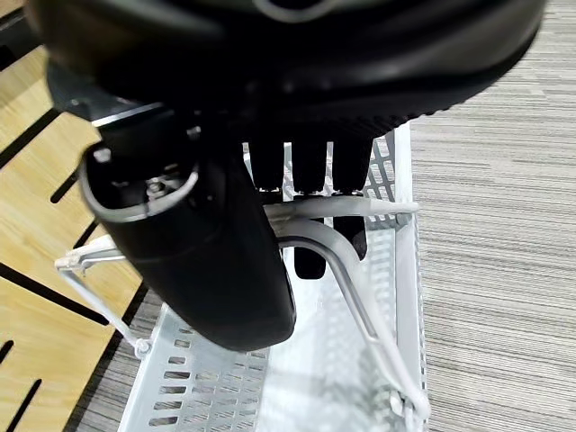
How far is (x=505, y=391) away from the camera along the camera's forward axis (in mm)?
498

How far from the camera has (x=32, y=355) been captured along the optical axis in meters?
0.430

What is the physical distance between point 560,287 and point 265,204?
0.789 meters

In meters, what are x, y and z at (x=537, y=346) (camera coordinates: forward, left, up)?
(0.529, -0.493, -0.243)

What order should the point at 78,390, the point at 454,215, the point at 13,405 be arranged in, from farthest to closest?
the point at 454,215, the point at 78,390, the point at 13,405

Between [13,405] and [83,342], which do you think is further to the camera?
[83,342]

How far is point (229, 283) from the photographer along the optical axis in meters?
0.063

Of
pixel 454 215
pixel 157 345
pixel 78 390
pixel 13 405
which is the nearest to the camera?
pixel 157 345

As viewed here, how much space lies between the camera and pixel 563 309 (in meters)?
0.557

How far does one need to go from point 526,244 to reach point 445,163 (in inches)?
12.96

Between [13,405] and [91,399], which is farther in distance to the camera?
[91,399]

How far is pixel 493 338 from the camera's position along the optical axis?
55.2cm

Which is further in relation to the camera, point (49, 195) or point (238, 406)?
point (49, 195)

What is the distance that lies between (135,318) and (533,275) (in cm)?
92.9

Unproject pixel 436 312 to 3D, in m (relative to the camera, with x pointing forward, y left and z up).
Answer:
(0.602, -0.329, -0.196)

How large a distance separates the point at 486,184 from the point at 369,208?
2.852 ft

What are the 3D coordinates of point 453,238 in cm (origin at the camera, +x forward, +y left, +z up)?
(70.3, -42.9, -3.6)

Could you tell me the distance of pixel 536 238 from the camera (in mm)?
660

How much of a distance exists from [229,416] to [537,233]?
2.617 feet

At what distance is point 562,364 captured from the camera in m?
0.503

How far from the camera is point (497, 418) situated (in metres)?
0.478

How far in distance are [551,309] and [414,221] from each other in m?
0.598

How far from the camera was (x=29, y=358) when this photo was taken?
425 mm
